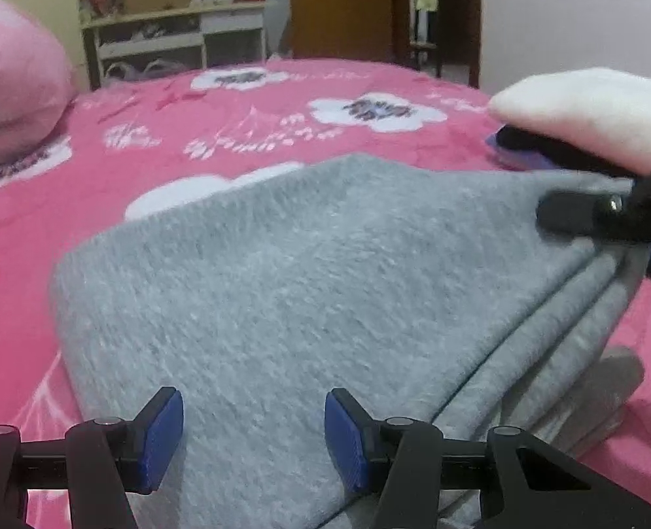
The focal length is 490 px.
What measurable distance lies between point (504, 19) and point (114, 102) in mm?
1595

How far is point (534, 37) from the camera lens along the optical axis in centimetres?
162.6

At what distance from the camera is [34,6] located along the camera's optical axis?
1544mm

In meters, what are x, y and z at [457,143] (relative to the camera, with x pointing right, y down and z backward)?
(0.180, -0.162, -0.632)

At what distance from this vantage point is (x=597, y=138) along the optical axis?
17.02 inches

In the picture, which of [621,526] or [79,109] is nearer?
[621,526]

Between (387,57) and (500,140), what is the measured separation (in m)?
2.26

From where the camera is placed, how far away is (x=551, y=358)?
0.513 feet

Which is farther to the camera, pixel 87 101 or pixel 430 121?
pixel 87 101

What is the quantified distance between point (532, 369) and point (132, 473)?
0.426 ft

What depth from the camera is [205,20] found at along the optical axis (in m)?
1.91

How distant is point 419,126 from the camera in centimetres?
69.6

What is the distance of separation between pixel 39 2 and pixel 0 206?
1.68 m

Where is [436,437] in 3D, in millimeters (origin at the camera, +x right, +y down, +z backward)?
(24, 36, -97)

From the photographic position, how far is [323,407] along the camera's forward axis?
0.486 ft

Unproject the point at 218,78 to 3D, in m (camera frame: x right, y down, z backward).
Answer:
(-0.235, -0.428, -1.049)

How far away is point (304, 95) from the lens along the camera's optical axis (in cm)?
85.0

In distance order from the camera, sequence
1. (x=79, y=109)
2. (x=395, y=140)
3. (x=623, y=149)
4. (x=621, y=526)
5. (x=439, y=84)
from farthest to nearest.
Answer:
1. (x=439, y=84)
2. (x=79, y=109)
3. (x=395, y=140)
4. (x=623, y=149)
5. (x=621, y=526)

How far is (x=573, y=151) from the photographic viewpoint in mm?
475

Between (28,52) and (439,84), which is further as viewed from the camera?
(439,84)

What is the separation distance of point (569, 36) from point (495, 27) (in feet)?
1.35

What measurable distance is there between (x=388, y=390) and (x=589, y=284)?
8.4 cm

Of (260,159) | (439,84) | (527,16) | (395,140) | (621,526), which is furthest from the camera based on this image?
(527,16)
